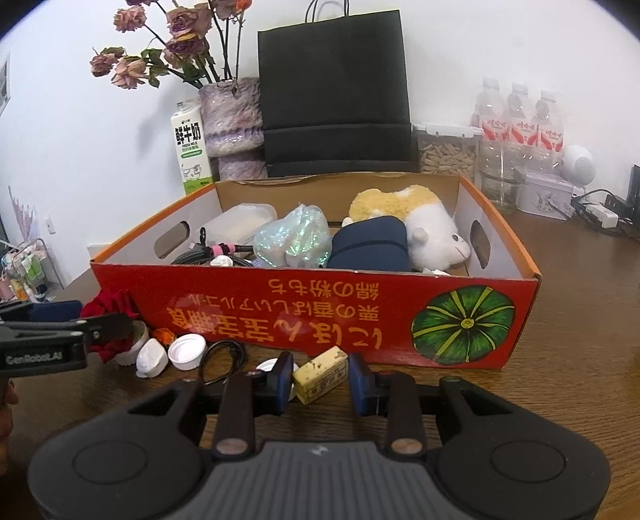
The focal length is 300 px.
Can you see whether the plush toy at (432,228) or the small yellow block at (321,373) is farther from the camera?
the plush toy
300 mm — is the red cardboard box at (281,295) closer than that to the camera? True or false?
true
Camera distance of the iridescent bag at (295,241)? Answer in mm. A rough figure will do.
238 mm
